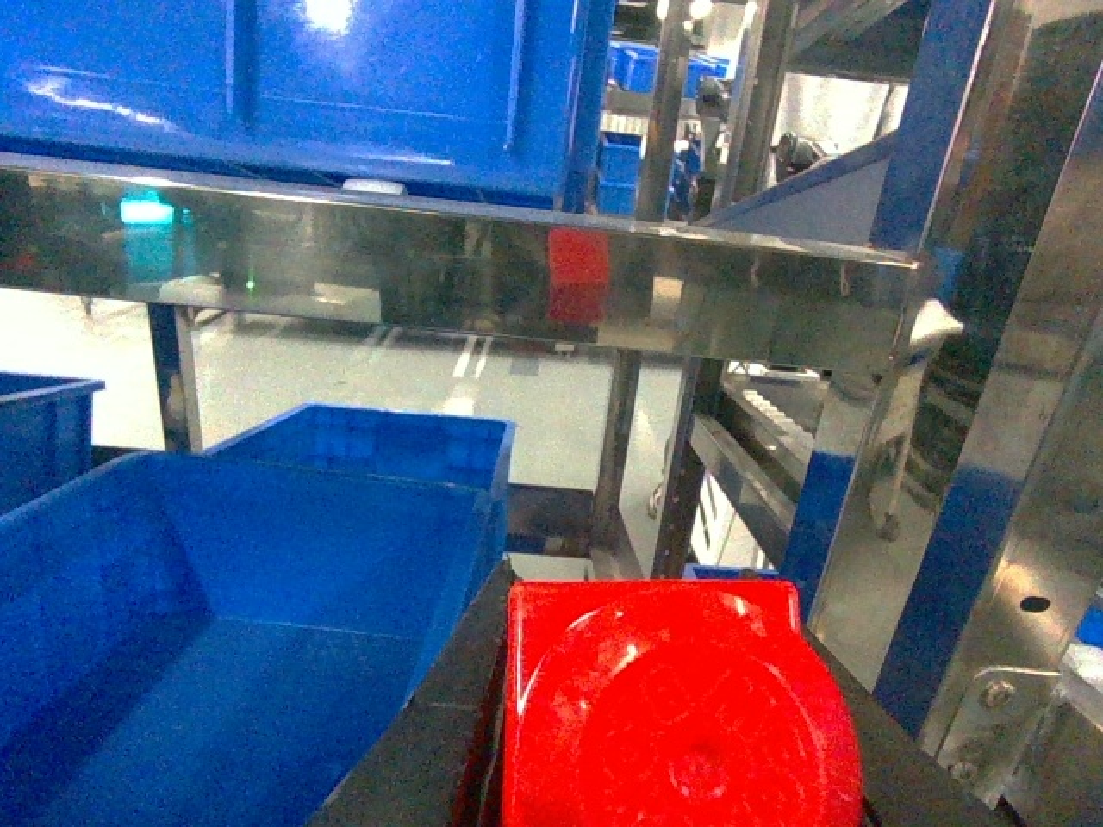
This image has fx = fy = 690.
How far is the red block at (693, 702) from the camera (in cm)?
6.5
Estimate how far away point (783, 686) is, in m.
0.063
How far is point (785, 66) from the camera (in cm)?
80.3
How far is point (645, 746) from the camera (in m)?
0.061
